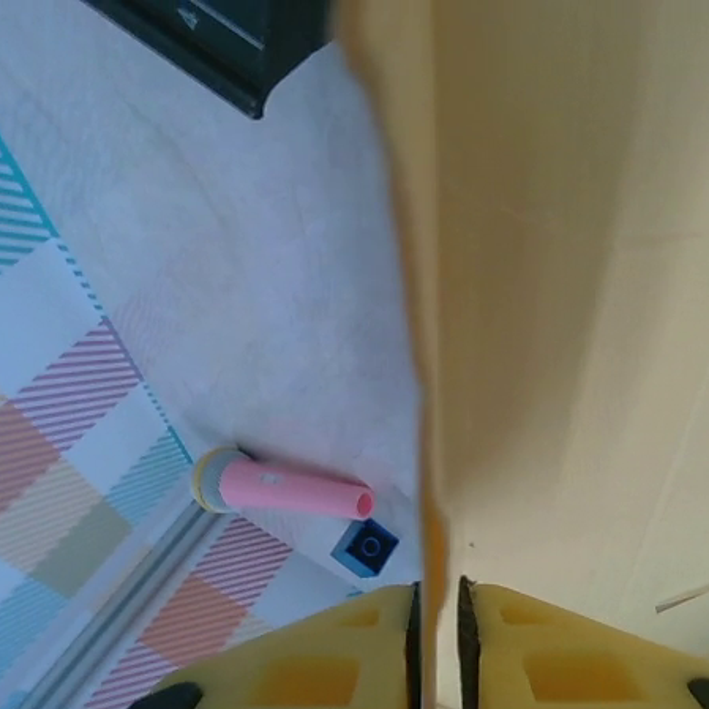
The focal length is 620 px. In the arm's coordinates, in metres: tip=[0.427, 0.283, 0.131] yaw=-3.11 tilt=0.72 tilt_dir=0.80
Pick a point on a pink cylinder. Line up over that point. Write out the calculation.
Pink cylinder: at (250, 482)
Going straight down, the gripper lands at: (686, 196)
Offset right in the picture ≈ -0.220 m
Offset up in the picture ≈ -0.316 m
Picture right, in the arm's axes = (cos(yaw), sin(yaw)) = (cos(-3.11), sin(-3.11)) = (-1.000, -0.032)
Picture up, in the arm's axes = (-sin(yaw), cos(yaw)) = (0.032, -1.000)
Move = offset right · picture right + offset up · picture up = -0.220 · (-1.000, -0.032) + (-0.316) · (0.032, -1.000) = (0.210, 0.323) m
Target = tip + move = (0.427, 0.283) + (0.210, 0.323) = (0.637, 0.606) m
Length of the move = √(0.210² + 0.323²) = 0.385 m
Lined up to begin with (within 0.02 m)? 0.385 ≥ 0.02, so no
